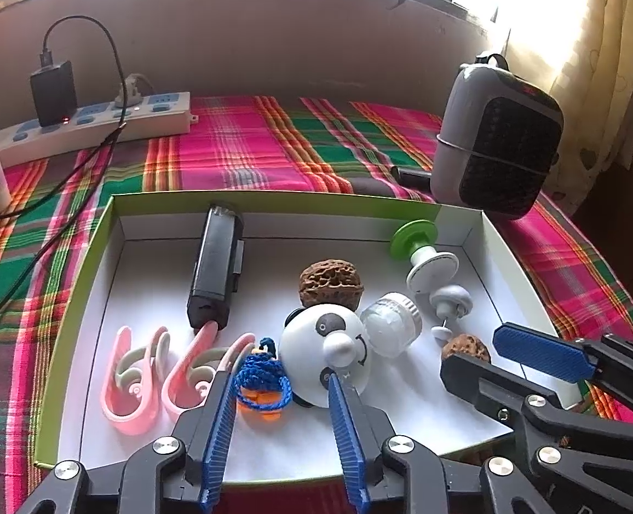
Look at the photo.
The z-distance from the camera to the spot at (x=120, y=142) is 28.1 centimetres.
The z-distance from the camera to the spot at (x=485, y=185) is 25.0 centimetres.
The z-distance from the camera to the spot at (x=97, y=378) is 12.0 centimetres.
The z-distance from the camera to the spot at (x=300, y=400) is 13.5 centimetres.
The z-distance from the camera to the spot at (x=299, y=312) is 15.2 centimetres.
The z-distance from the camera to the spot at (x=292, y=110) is 39.2 centimetres.
